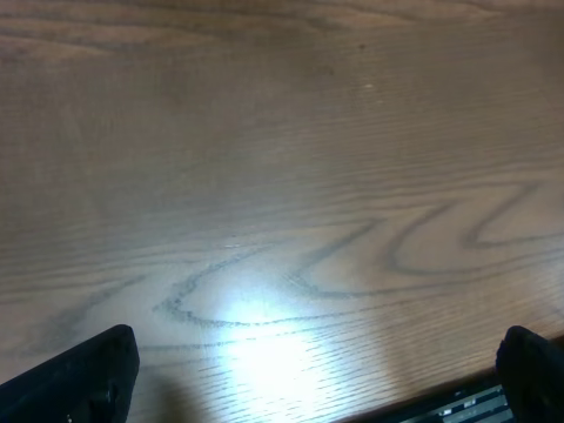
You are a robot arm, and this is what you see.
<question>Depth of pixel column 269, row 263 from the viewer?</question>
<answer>About 35.7 cm</answer>
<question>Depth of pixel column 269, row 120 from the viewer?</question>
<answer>About 34.2 cm</answer>
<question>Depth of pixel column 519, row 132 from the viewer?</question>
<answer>About 38.9 cm</answer>
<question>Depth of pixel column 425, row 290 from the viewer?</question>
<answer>About 38.9 cm</answer>
